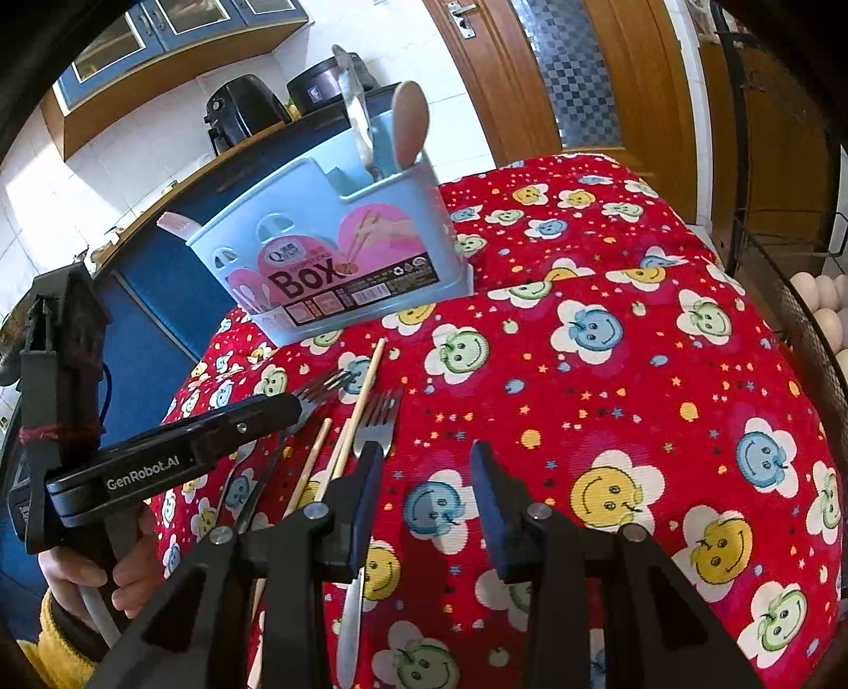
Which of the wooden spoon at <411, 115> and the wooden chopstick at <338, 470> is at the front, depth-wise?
the wooden spoon
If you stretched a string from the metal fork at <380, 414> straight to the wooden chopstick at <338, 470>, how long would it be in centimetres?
3.9cm
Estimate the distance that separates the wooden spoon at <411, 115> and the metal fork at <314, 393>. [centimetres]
16.9cm
